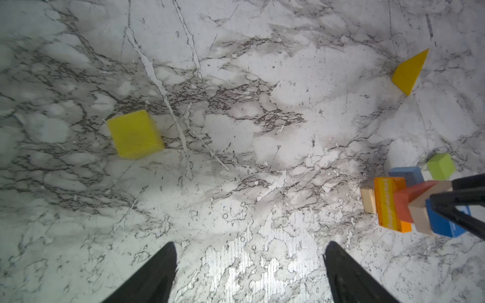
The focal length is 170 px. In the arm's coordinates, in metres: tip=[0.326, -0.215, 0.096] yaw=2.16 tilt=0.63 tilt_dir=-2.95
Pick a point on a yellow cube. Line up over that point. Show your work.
Yellow cube: at (134, 134)
Spot straight below the gripper: (224, 215)
Gap right in the picture ≈ -0.080 m
Gap up in the picture ≈ 0.073 m
Picture right, in the arm's axes = (cos(yaw), sin(yaw)) = (cos(2.16), sin(2.16)) = (-0.556, 0.831)
Picture up, in the arm's axes = (-sin(yaw), cos(yaw)) = (-0.831, -0.556)
Move = gap right * picture right + gap up * picture up = -0.080 * (-0.556, 0.831) + 0.073 * (-0.831, -0.556) = (-0.016, -0.107) m
Goal = tip + move = (0.326, -0.215) + (-0.016, -0.107) = (0.310, -0.322) m
Distance to move = sqrt((-0.016)^2 + (-0.107)^2) = 0.108 m
Lined up before the move (within 0.02 m)? 0.108 >= 0.02, so no
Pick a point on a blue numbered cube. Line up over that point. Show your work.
Blue numbered cube: at (443, 223)
Spot straight below the gripper: (224, 215)
Gap right in the picture ≈ 0.180 m
Gap up in the picture ≈ 0.001 m
Picture right, in the arm's axes = (cos(yaw), sin(yaw)) = (cos(2.16), sin(2.16)) = (-0.556, 0.831)
Picture up, in the arm's axes = (-sin(yaw), cos(yaw)) = (-0.831, -0.556)
Move = gap right * picture right + gap up * picture up = 0.180 * (-0.556, 0.831) + 0.001 * (-0.831, -0.556) = (-0.101, 0.149) m
Goal = tip + move = (0.326, -0.215) + (-0.101, 0.149) = (0.225, -0.066) m
Distance to move = sqrt((-0.101)^2 + 0.149^2) = 0.180 m
Lined up before the move (within 0.02 m)? 0.180 >= 0.02, so no
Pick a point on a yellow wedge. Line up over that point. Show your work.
Yellow wedge: at (409, 72)
Spot straight below the gripper: (224, 215)
Gap right in the picture ≈ 0.258 m
Gap up in the picture ≈ 0.177 m
Picture right, in the arm's axes = (cos(yaw), sin(yaw)) = (cos(2.16), sin(2.16)) = (-0.556, 0.831)
Picture up, in the arm's axes = (-sin(yaw), cos(yaw)) = (-0.831, -0.556)
Move = gap right * picture right + gap up * picture up = 0.258 * (-0.556, 0.831) + 0.177 * (-0.831, -0.556) = (-0.291, 0.116) m
Goal = tip + move = (0.326, -0.215) + (-0.291, 0.116) = (0.035, -0.099) m
Distance to move = sqrt((-0.291)^2 + 0.116^2) = 0.313 m
Lined up before the move (within 0.02 m)? 0.313 >= 0.02, so no
